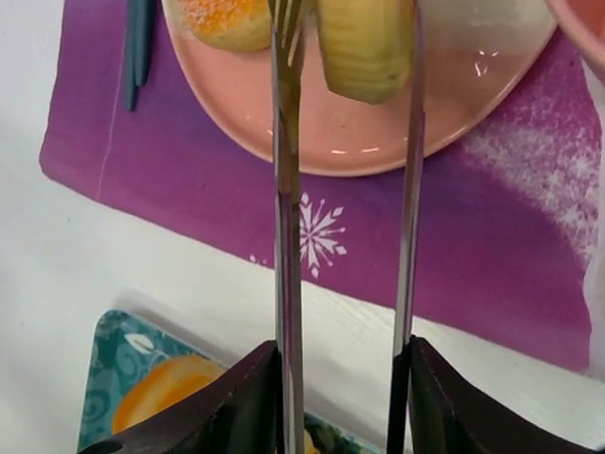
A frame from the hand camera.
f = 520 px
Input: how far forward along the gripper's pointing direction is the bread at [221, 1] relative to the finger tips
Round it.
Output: Counting only the direction the gripper points, the bread at [221, 1] is ahead of the jaw tips by 16 cm.
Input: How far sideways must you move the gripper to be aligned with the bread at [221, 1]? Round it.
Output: To be in line with the bread at [221, 1], the fingertips should slide 6 cm left.
